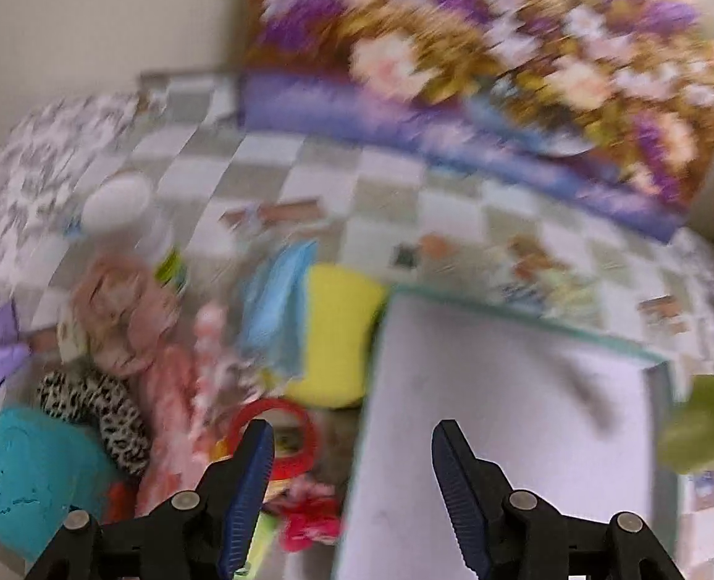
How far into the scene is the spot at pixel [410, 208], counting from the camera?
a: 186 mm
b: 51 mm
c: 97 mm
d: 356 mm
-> d
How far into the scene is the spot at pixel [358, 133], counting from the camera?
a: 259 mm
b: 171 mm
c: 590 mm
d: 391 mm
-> d
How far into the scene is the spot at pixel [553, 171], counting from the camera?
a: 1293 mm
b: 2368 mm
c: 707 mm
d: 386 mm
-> d
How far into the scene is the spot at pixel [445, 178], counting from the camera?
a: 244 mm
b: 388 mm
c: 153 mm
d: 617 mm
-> b
